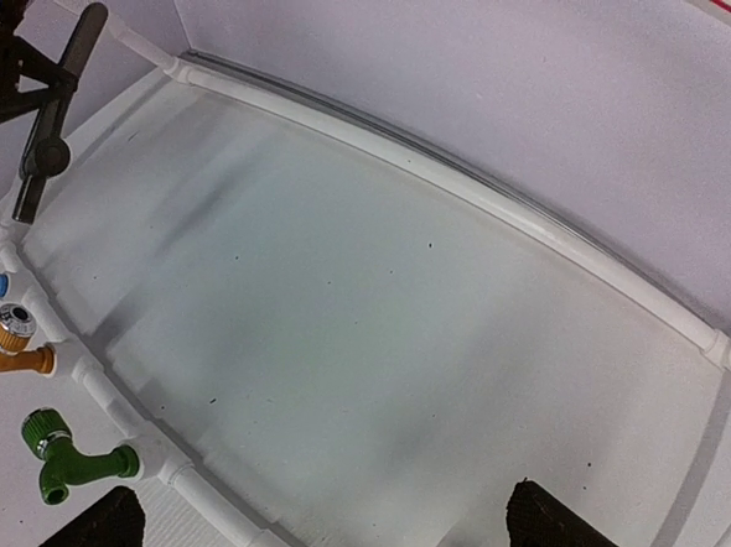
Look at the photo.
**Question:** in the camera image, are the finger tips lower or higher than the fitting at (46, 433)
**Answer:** lower

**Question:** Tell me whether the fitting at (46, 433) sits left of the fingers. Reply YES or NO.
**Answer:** YES

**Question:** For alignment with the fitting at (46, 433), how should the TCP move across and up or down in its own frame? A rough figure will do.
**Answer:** 21 centimetres left / 12 centimetres down

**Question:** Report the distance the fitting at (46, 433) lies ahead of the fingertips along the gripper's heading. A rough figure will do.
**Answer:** 13 centimetres

